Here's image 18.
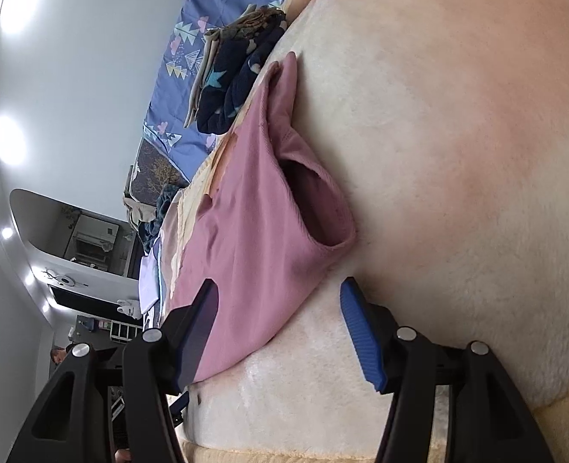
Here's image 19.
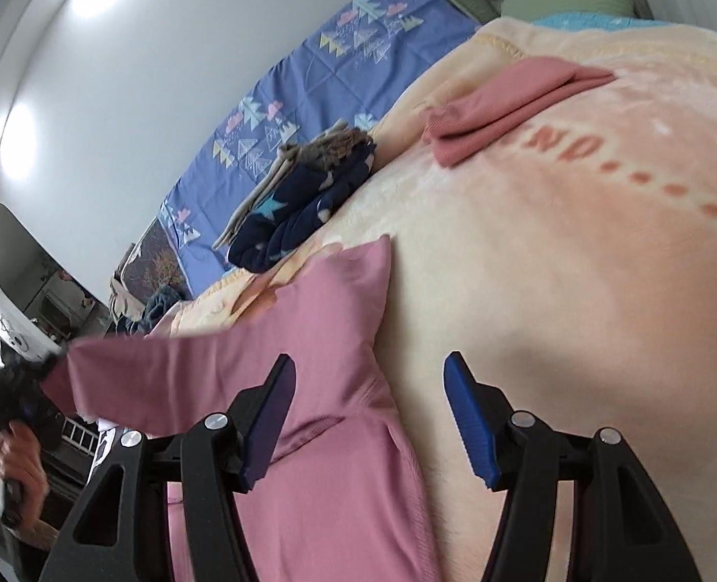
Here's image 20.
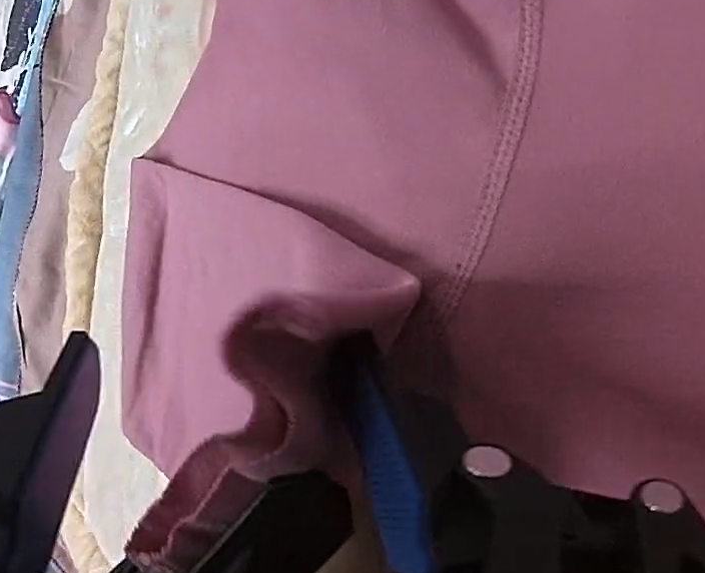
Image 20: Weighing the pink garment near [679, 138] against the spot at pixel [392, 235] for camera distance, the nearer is the pink garment near [679, 138].
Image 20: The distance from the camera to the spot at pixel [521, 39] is 13 cm.
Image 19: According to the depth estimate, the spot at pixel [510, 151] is 20 cm from the camera.
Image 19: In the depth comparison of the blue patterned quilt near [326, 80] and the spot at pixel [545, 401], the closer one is the spot at pixel [545, 401].
